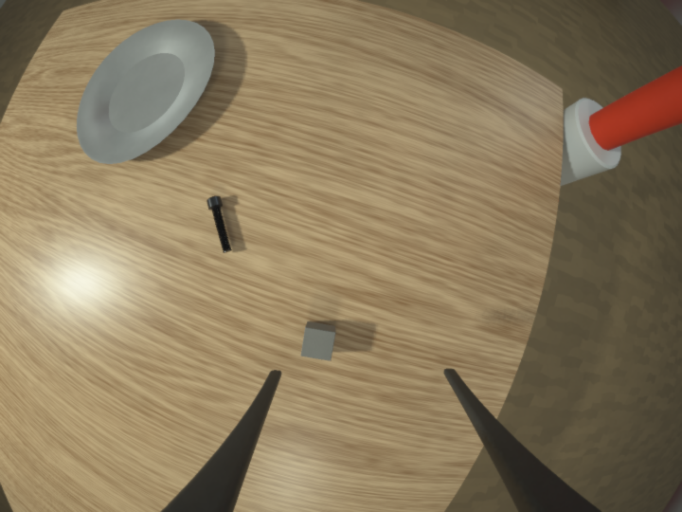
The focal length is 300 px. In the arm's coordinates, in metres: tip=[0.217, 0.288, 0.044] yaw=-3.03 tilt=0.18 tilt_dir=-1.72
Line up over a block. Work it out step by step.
Block: at (318, 340)
Going straight down, the gripper lands at: (350, 329)
Error right in the picture ~ -0.025 m
Error up in the picture ~ -0.004 m
Picture right, in the arm's axes = (cos(yaw), sin(yaw)) = (cos(-3.03), sin(-3.03)) = (-0.994, -0.111)
Picture up, in the arm's axes = (-sin(yaw), cos(yaw)) = (0.111, -0.994)
Move = error right * picture right + error up * picture up = -0.025 * (-0.994, -0.111) + (-0.004) * (0.111, -0.994) = (0.024, 0.007) m
New position = tip + move = (0.217, 0.288) + (0.024, 0.007) = (0.241, 0.295) m
Length of the move = sqrt(0.024**2 + 0.007**2) = 0.025 m
Lined up before the move (within 0.02 m)? 0.025 >= 0.02, so no
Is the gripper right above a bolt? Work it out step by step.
Bolt: at (219, 222)
Going straight down, the gripper lands at: (350, 329)
Error right in the picture ~ -0.105 m
Error up in the picture ~ 0.085 m
Picture right, in the arm's axes = (cos(yaw), sin(yaw)) = (cos(-3.03), sin(-3.03)) = (-0.994, -0.111)
Picture up, in the arm's axes = (-sin(yaw), cos(yaw)) = (0.111, -0.994)
Move = error right * picture right + error up * picture up = -0.105 * (-0.994, -0.111) + 0.085 * (0.111, -0.994) = (0.114, -0.073) m
New position = tip + move = (0.217, 0.288) + (0.114, -0.073) = (0.331, 0.215) m
Length of the move = sqrt(0.114**2 + (-0.073)**2) = 0.135 m
Lined up (within 0.02 m)? 0.135 >= 0.02, so no
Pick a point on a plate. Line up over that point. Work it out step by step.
Plate: at (144, 90)
Going straight down, the gripper lands at: (350, 329)
Error right in the picture ~ -0.213 m
Error up in the picture ~ 0.229 m
Picture right, in the arm's axes = (cos(yaw), sin(yaw)) = (cos(-3.03), sin(-3.03)) = (-0.994, -0.111)
Picture up, in the arm's axes = (-sin(yaw), cos(yaw)) = (0.111, -0.994)
Move = error right * picture right + error up * picture up = -0.213 * (-0.994, -0.111) + 0.229 * (0.111, -0.994) = (0.237, -0.204) m
New position = tip + move = (0.217, 0.288) + (0.237, -0.204) = (0.454, 0.084) m
Length of the move = sqrt(0.237**2 + (-0.204)**2) = 0.313 m
Lined up before the move (within 0.02 m)? 0.313 >= 0.02, so no
